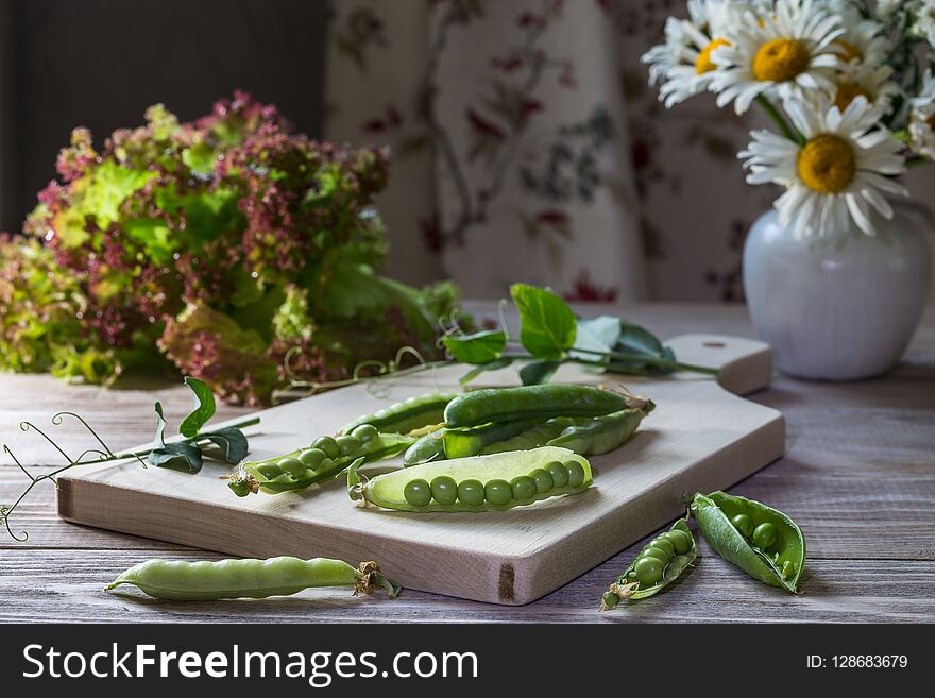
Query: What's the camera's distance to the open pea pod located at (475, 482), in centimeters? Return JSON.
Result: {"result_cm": 58.9}
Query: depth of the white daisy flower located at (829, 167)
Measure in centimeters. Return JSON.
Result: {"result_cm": 79.1}
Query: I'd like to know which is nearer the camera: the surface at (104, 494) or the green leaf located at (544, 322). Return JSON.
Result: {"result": "surface at (104, 494)"}
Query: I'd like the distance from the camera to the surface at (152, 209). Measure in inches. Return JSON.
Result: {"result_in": 32.4}
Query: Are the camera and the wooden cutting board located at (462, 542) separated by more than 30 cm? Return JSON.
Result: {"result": true}
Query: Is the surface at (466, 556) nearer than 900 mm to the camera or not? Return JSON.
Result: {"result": true}
